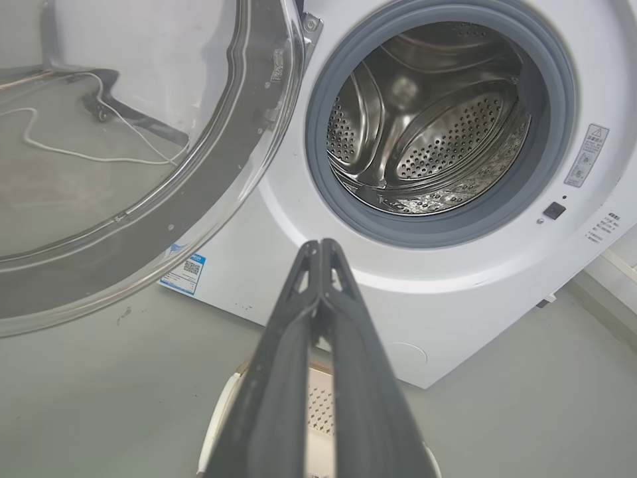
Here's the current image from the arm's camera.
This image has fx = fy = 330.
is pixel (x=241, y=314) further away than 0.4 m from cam yes
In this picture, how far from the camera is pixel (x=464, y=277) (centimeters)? 53.6 cm
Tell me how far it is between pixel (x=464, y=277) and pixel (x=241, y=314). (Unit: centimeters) 41.7 cm
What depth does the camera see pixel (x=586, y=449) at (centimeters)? 80.4 cm
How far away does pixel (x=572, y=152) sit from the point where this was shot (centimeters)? 40.6 cm
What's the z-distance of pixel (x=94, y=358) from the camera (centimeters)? 52.5 cm
